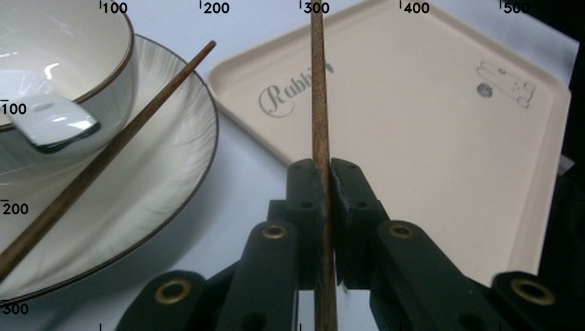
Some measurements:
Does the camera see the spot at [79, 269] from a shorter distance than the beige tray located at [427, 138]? Yes
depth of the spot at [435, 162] Roughly 25.0 cm
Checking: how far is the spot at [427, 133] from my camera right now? Roughly 27.0 cm
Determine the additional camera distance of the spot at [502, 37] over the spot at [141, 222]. Roughly 30.0 cm
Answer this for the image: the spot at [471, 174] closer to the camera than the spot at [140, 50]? No
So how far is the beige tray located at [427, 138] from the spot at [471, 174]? Roughly 4.7 cm
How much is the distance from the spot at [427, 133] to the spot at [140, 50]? Roughly 24.1 cm
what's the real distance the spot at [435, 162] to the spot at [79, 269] Roughly 24.9 cm
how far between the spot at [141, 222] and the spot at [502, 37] Roughly 54.4 cm
